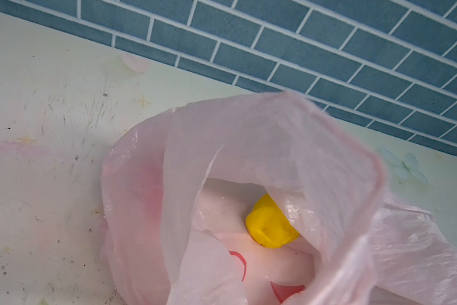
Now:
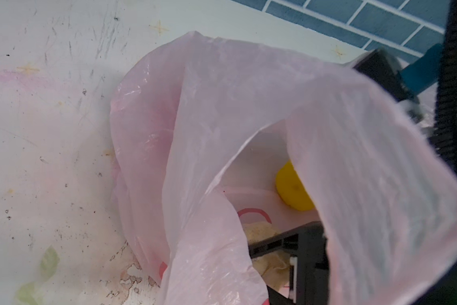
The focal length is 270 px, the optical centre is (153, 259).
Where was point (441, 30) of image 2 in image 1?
[385, 98]
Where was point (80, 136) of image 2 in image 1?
[72, 196]
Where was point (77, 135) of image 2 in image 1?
[69, 195]
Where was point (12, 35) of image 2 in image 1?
[13, 111]
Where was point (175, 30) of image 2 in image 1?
[156, 102]
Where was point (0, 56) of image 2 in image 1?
[2, 129]
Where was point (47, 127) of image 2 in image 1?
[42, 189]
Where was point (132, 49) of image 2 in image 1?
[119, 119]
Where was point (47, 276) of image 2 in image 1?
out of view
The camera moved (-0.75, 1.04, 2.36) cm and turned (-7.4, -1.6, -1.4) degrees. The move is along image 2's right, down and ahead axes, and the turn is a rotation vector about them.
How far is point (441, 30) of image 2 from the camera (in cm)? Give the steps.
Same point in image 1: (385, 98)
Lens distortion: small, but non-square pixels can throw off triangulation
Depth: about 49.5 cm
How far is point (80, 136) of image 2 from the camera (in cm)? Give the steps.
Same point in image 1: (72, 196)
Lens distortion: small, but non-square pixels can throw off triangulation
Depth: about 30.5 cm
